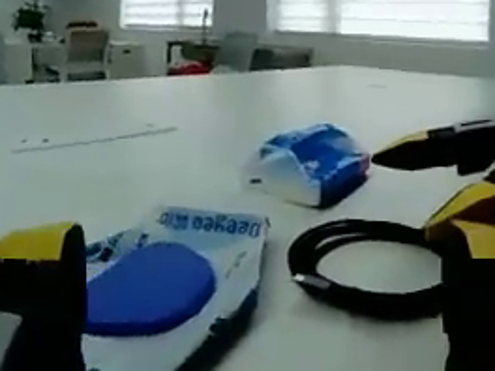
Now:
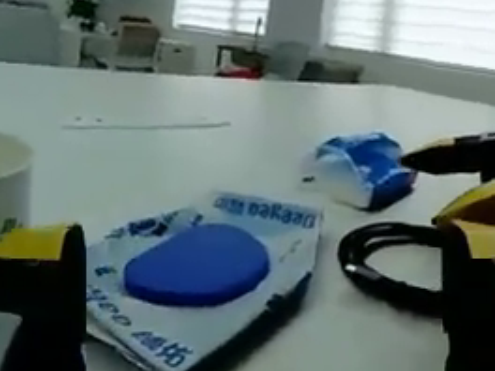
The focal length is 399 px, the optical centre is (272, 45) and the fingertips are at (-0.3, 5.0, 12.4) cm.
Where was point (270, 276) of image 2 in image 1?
[216, 296]
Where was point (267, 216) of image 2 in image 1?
[211, 229]
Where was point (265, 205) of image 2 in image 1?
[208, 217]
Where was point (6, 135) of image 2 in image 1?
out of view
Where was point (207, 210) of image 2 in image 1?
[152, 228]
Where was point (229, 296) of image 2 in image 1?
[174, 322]
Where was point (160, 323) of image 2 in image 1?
[107, 358]
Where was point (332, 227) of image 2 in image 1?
[281, 232]
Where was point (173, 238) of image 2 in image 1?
[119, 263]
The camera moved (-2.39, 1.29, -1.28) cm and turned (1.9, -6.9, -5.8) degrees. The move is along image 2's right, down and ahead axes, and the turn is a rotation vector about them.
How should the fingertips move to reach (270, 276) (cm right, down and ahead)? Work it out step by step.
Same point in image 1: (216, 296)
Lens distortion: too large to triangulate
Estimated depth ~ 22.0 cm
Right of the camera ~ -0.1 cm
Down from the camera ~ 14.4 cm
Offset = (right, down, depth) - fingertips = (-0.1, 14.4, 22.0) - (-0.3, 5.0, 12.4) = (0.2, 9.4, 9.6) cm
Is that point where the fingertips would close? no
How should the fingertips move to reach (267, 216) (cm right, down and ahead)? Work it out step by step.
Same point in image 1: (211, 229)
Lens distortion: too large to triangulate
Estimated depth ~ 30.6 cm
Right of the camera ~ -0.4 cm
Down from the camera ~ 14.0 cm
Offset = (right, down, depth) - fingertips = (-0.4, 14.0, 30.6) - (-0.3, 5.0, 12.4) = (-0.1, 9.0, 18.2) cm
Is that point where the fingertips would close? no
